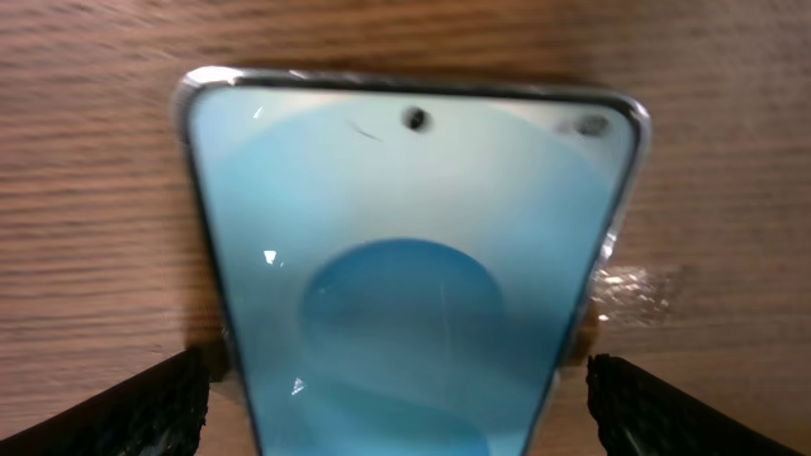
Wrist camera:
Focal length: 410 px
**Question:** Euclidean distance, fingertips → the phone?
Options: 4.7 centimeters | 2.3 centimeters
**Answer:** 4.7 centimeters

